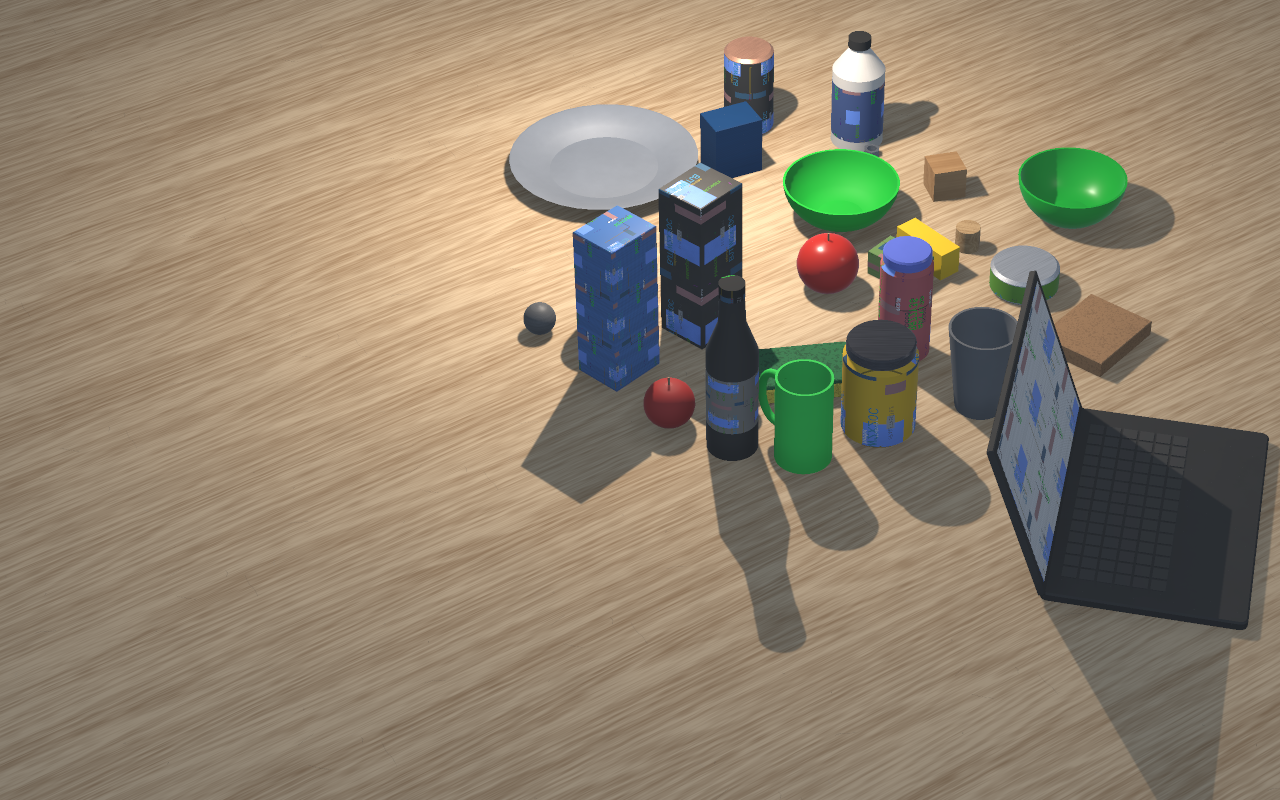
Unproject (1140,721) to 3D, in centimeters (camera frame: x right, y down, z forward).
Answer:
(51.0, 32.7, 269.9)

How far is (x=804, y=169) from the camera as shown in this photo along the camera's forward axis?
3.421 meters

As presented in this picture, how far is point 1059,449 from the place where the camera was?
2.959 meters

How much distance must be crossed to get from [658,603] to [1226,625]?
0.602 m

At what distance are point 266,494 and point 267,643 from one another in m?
0.243

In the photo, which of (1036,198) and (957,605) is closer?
(957,605)

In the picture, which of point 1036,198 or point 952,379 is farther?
point 1036,198

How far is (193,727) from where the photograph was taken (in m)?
2.724

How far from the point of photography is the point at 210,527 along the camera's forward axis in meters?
2.964

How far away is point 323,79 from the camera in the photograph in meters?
3.690

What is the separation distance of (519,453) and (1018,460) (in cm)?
59.3

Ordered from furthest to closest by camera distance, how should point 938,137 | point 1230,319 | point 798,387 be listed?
point 938,137 → point 1230,319 → point 798,387

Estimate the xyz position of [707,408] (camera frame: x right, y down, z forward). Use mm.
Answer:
(77, 10, 3009)

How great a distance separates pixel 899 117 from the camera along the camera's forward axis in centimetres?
358.0

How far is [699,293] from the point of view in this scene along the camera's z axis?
10.310 ft

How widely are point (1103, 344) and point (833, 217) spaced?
0.387m

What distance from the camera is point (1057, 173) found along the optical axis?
11.224 ft
